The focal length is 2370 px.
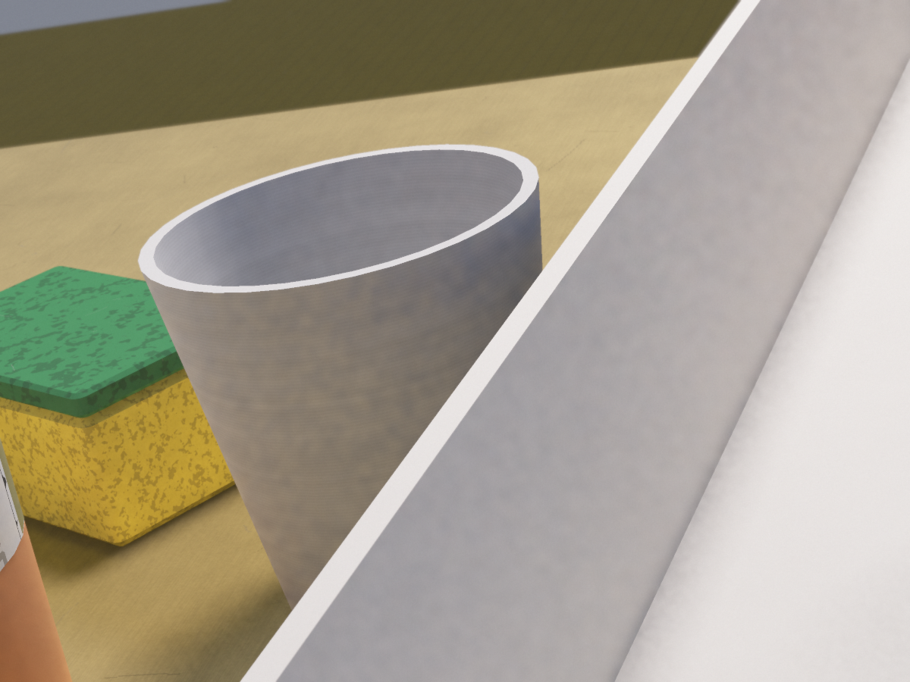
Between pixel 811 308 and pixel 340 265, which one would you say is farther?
pixel 811 308

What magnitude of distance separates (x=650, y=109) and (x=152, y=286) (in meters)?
0.350

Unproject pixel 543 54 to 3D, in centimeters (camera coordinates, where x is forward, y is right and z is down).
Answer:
(451.1, 16.8, -54.6)

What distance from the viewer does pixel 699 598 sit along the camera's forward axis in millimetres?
446

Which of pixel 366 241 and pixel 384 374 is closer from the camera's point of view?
pixel 384 374

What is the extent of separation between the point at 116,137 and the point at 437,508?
0.551 metres

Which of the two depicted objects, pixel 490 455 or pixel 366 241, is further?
pixel 366 241

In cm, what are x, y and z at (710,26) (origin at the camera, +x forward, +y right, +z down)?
(444.5, 48.0, -58.9)

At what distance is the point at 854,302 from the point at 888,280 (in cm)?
1.4

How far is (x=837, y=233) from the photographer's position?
616 mm

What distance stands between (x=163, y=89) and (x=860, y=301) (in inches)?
172.91

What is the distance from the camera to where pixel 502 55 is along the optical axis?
14.973 feet

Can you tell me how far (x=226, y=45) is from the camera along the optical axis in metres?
5.144

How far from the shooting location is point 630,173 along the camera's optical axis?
459 mm

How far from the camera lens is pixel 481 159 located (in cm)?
47.9

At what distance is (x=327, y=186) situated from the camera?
49.4 cm

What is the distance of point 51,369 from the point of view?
1.751 ft
